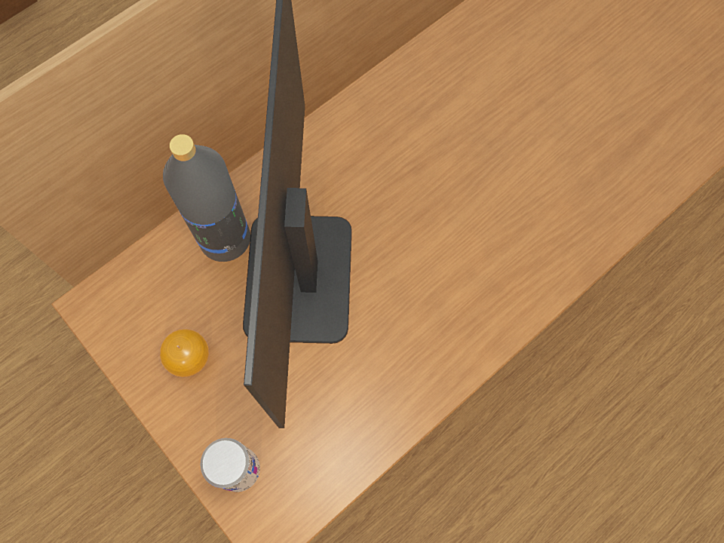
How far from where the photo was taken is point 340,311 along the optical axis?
1.15 m

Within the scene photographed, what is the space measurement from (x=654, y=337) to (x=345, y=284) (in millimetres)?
1134

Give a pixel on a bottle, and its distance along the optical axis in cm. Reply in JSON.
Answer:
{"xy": [206, 199], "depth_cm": 97.5}

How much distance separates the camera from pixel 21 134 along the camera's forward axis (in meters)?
1.25

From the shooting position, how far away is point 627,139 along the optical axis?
127.3cm

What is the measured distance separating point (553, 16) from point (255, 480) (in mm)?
999

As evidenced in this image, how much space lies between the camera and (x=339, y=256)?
1.19 meters

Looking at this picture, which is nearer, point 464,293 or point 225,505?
point 225,505

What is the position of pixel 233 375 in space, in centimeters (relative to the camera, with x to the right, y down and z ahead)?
(-20.3, 16.4, 112.7)

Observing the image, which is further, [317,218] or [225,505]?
[317,218]

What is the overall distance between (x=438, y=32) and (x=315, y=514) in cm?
88.8

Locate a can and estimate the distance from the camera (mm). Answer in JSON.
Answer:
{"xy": [229, 465], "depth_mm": 963}

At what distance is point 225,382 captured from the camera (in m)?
1.12

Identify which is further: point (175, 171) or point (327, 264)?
point (327, 264)

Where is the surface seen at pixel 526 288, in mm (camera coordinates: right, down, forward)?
(271, 28, 1178)

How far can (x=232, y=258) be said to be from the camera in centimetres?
118.6

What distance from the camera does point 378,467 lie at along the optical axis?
1.08m

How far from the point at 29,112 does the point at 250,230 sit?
43.0 centimetres

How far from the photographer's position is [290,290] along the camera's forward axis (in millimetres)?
1021
